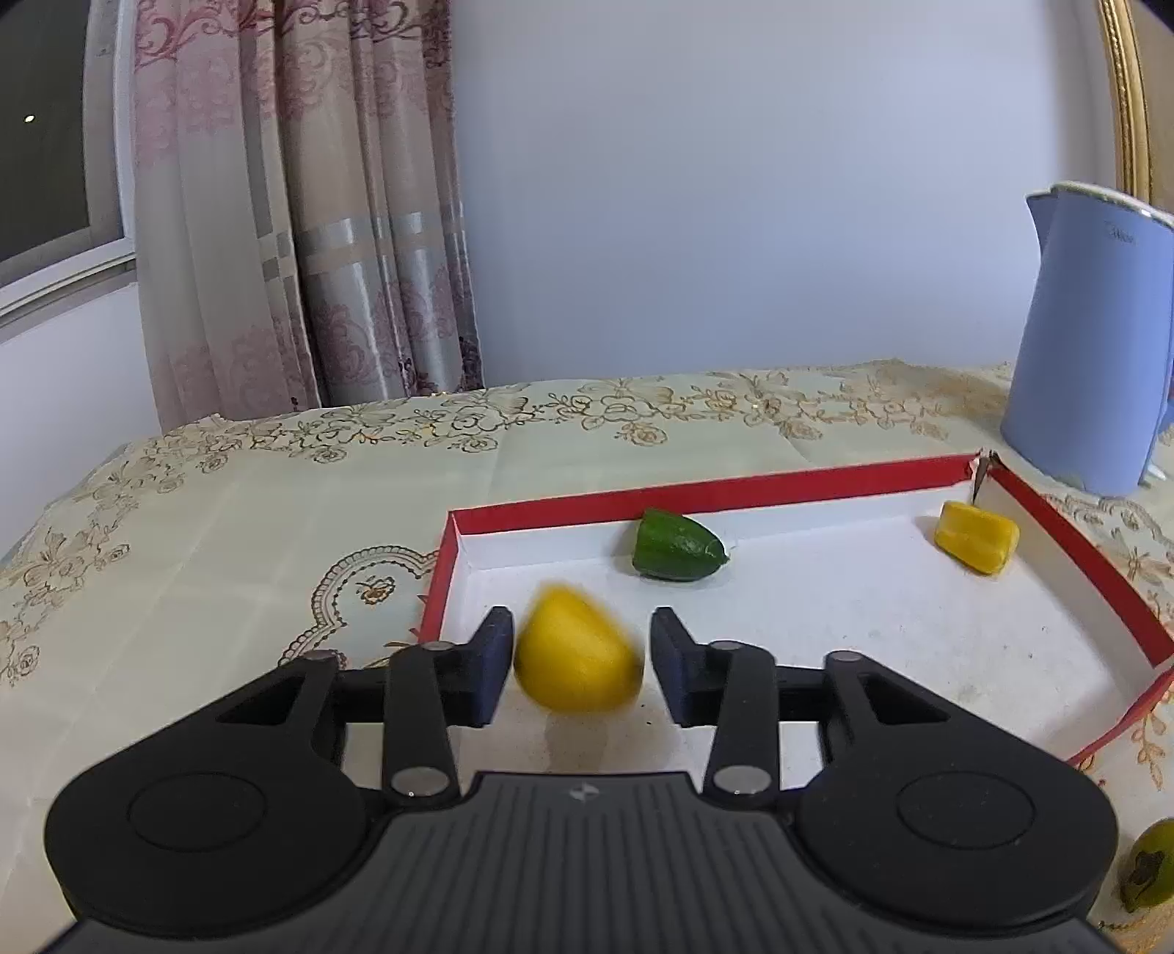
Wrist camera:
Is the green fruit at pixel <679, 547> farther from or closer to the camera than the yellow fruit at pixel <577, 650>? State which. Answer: farther
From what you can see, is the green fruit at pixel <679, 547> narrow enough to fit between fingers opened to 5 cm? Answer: yes
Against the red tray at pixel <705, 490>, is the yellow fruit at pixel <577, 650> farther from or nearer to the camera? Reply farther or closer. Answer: closer
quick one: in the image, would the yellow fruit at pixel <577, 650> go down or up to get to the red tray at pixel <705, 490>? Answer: up
